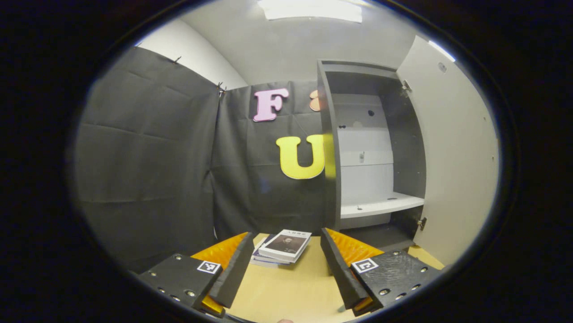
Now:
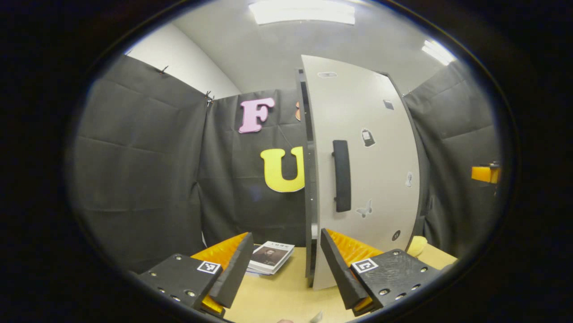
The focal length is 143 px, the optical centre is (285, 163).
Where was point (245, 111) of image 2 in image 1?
[259, 100]
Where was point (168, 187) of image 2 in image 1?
[181, 175]
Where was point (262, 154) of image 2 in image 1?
[278, 142]
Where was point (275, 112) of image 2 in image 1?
[290, 102]
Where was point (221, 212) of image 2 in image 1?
[235, 201]
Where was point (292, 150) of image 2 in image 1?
[308, 138]
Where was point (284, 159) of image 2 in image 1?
[300, 146]
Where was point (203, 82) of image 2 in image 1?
[214, 74]
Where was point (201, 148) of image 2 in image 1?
[214, 136]
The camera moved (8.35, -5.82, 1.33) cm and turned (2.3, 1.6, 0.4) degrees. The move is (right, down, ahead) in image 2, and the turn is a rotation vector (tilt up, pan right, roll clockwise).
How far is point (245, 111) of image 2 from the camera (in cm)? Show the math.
Match in image 1: (259, 100)
Lens distortion: too large to triangulate
Estimated depth ~ 111.1 cm
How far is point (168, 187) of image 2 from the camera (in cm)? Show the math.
Match in image 1: (181, 175)
Lens distortion: too large to triangulate
Estimated depth ~ 70.6 cm
